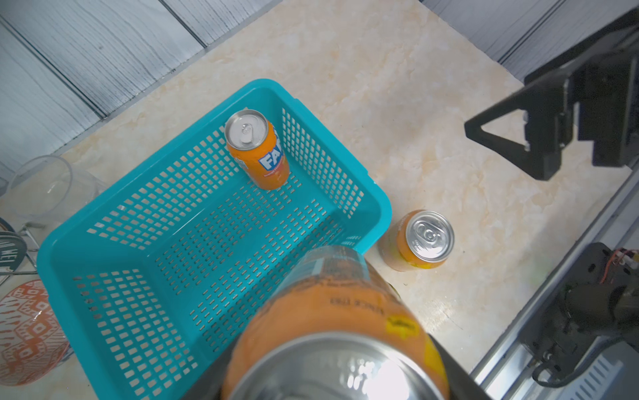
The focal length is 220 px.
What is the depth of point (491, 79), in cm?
43.1
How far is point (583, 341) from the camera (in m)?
0.30
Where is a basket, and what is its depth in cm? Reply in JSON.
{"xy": [160, 268], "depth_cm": 34.7}
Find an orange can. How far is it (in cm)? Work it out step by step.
Pixel: (254, 146)
Edge pixels: (239, 111), (273, 189)
Apparent span = √((273 − 239)² + (189 − 111)²) = 85 px
True span ≈ 11.3 cm
Depth = focal length × true span / apparent span = 220 × 11.3 / 85 = 29.2 cm
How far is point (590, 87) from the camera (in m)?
0.13
